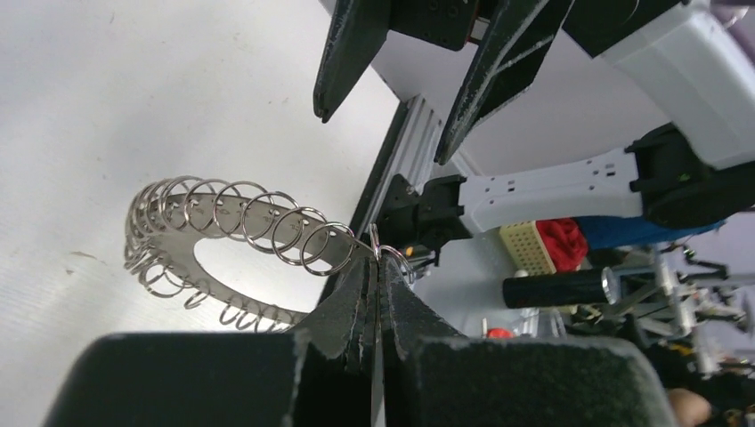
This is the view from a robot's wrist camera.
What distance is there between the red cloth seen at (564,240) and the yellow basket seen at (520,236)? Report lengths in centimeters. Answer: About 19.5 cm
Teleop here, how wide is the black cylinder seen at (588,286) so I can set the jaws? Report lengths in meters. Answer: About 0.064 m
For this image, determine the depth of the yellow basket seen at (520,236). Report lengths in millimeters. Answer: About 859 mm
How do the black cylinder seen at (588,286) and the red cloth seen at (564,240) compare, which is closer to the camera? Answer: The black cylinder
